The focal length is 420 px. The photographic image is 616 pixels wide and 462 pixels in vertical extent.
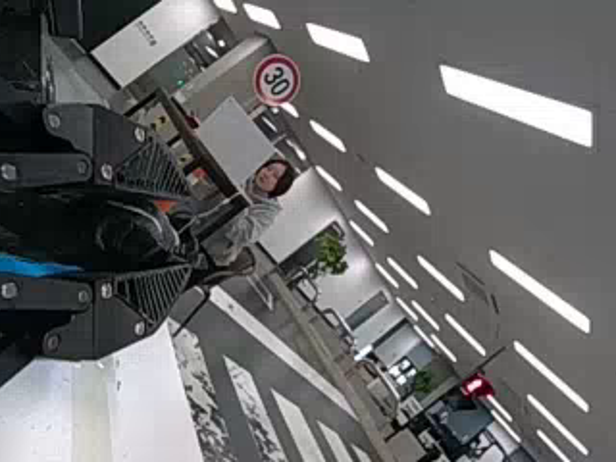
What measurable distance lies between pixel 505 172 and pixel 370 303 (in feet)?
18.58

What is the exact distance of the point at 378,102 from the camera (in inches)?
189.72

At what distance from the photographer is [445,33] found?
2997 mm

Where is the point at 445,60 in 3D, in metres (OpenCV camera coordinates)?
(1.073, -1.328, 3.199)

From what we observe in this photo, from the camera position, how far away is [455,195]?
183.28 inches

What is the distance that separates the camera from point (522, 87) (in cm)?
258.1

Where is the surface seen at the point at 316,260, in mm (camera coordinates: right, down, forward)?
(185, 605, 8527)

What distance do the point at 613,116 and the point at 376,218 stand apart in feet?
20.03

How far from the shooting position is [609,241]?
9.404 ft

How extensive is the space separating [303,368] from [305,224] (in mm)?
3518

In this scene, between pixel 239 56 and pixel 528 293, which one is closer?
pixel 528 293

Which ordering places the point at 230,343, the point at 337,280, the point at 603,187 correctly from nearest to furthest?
the point at 603,187
the point at 230,343
the point at 337,280

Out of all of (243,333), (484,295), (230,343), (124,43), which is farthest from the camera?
(124,43)

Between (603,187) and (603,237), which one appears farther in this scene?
(603,237)

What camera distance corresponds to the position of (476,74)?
2.88 metres

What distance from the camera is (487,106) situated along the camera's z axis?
3.00m

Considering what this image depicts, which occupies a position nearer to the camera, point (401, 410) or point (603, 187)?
point (603, 187)

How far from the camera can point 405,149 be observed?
5.05m

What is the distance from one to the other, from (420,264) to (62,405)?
7649 millimetres

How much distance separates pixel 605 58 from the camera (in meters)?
2.01

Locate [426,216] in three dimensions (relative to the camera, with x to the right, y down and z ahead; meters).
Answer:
(1.694, -0.207, 5.916)

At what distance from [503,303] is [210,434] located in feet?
14.92

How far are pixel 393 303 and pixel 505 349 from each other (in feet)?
8.49
